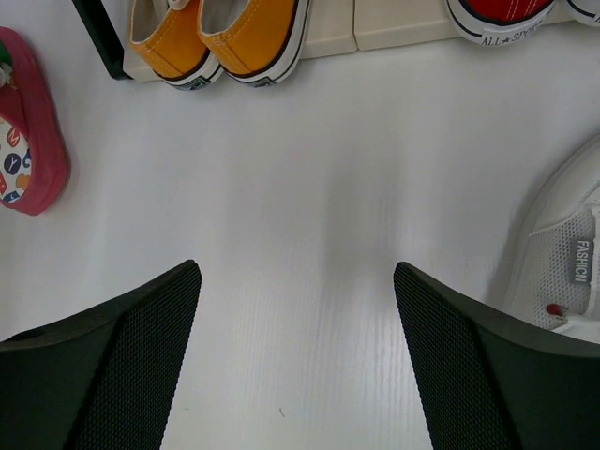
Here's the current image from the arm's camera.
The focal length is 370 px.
Placing cropped thumbnails of the flip-flop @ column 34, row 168 and the orange canvas sneaker @ column 163, row 33 side by side in their original left-to-right order, which would be at the left end, the orange canvas sneaker @ column 163, row 33 or the flip-flop?
the flip-flop
If the wrist turned the camera away from the flip-flop, would it be turning left or right?
right
Which would a lidar pulse from the camera bounce back from later: the flip-flop or the white sneaker @ column 553, row 292?
the flip-flop
Coming at the white sneaker @ column 553, row 292 from the same side as the orange canvas sneaker @ column 163, row 33: is that the left or right in the camera image?
left
If someone denied that the white sneaker @ column 553, row 292 is nearer the camera than the flip-flop, would they be right or wrong?
wrong
Would the NumPy slice img[:, img.shape[1] // 2:] include the white sneaker @ column 553, row 292?
yes
